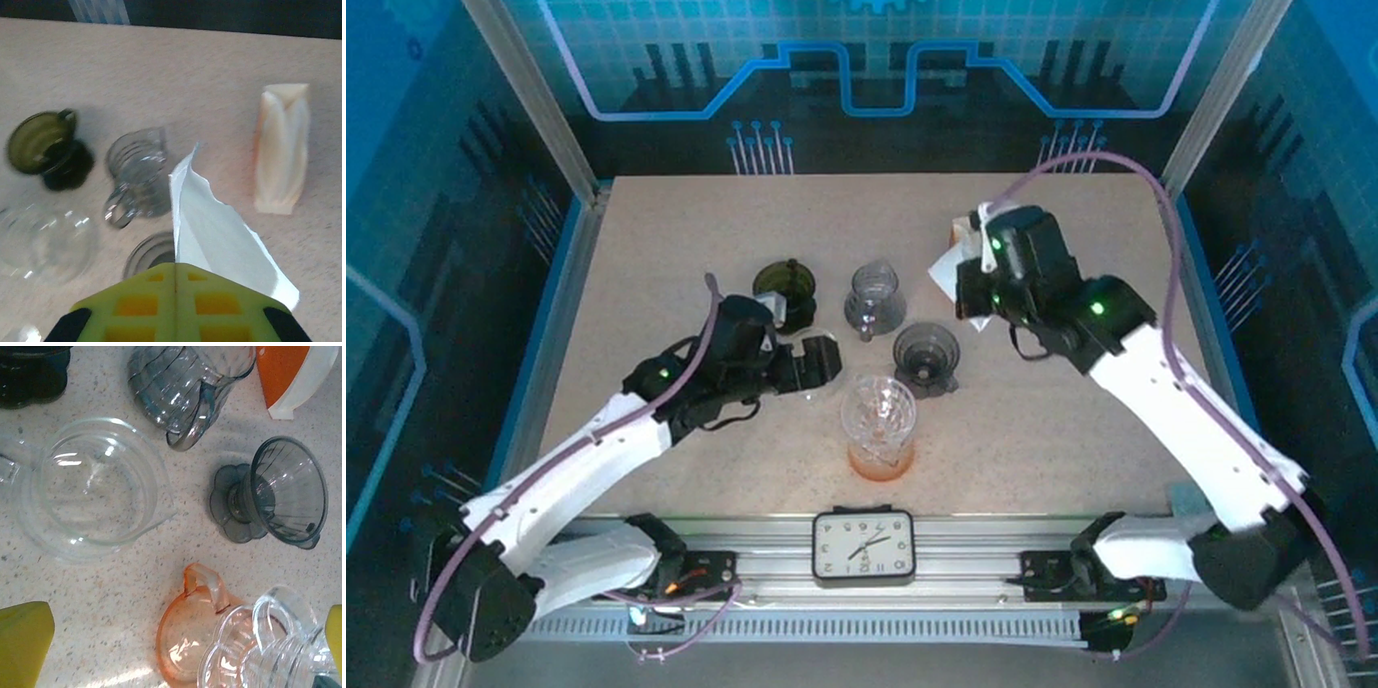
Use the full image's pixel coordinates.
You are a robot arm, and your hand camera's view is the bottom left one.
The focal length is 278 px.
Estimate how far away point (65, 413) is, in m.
0.249
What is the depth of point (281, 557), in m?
0.359
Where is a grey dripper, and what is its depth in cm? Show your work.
Position in the image: (288, 488)
Endpoints: (213, 485), (328, 495)
Span in pixels = √((328 - 213)² + (495 - 485)²) = 115 px
Actual span ≈ 12.0 cm
Distance = focal length × actual span / span in pixels = 278 × 12.0 / 115 = 29.0 cm
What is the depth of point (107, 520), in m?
0.255
